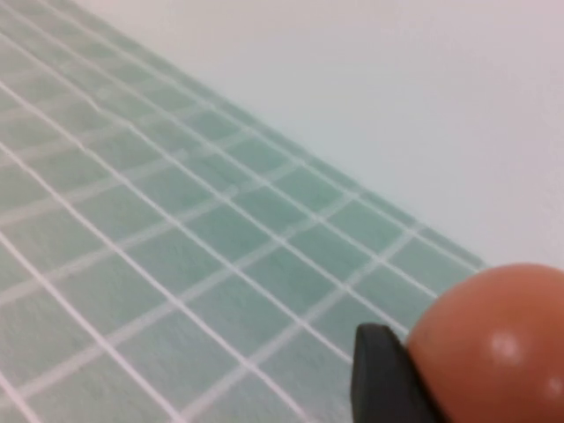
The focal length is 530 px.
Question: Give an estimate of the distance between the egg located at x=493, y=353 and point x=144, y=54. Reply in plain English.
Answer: The distance separating the egg located at x=493, y=353 and point x=144, y=54 is roughly 438 mm.

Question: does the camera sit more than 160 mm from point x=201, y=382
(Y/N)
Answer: Y

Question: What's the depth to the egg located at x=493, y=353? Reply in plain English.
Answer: The egg located at x=493, y=353 appears at a camera distance of 99 mm.

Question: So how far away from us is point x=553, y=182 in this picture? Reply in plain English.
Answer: Along the camera's viewing axis, point x=553, y=182 is 315 mm out.

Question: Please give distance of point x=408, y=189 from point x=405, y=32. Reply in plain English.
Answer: The vector from point x=408, y=189 to point x=405, y=32 has a length of 101 mm.

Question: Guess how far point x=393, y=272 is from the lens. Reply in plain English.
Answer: The z-distance from the camera to point x=393, y=272 is 313 mm.

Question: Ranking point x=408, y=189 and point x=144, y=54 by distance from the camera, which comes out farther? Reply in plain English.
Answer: In this photo, of point x=408, y=189 and point x=144, y=54, the more distant one is point x=144, y=54.

